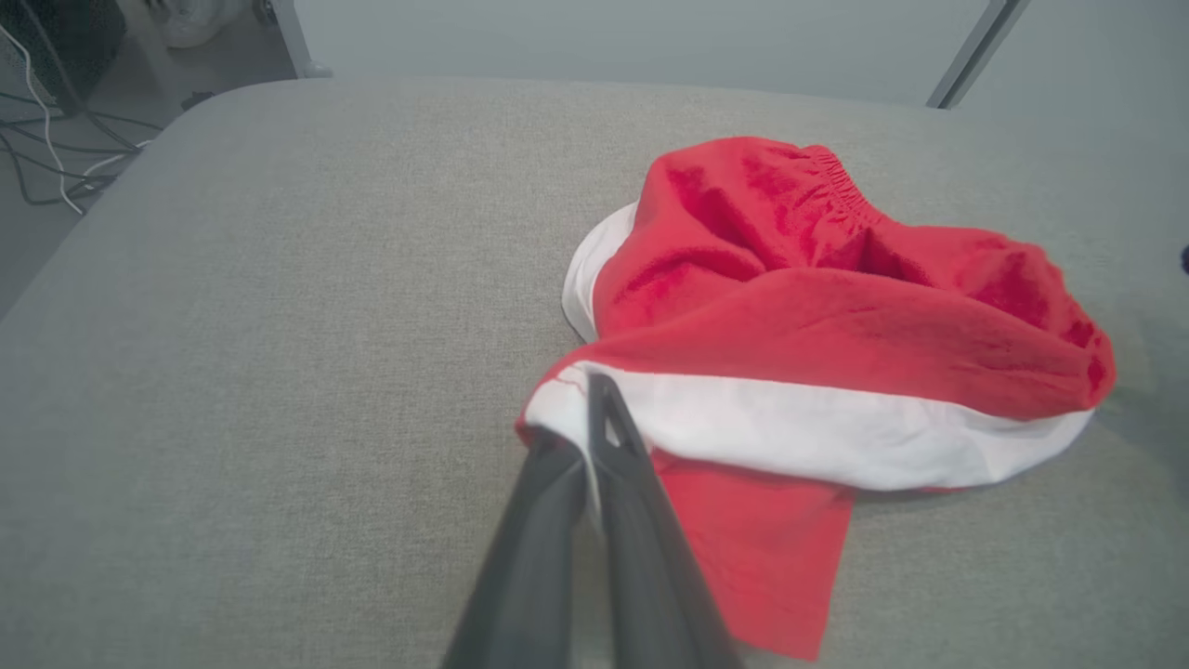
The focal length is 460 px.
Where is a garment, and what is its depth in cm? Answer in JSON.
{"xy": [840, 349], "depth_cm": 15.7}
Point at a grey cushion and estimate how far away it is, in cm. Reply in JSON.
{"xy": [286, 333], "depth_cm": 21.2}
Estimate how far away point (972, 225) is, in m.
0.304
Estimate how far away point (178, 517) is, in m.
0.166
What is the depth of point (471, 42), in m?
0.614
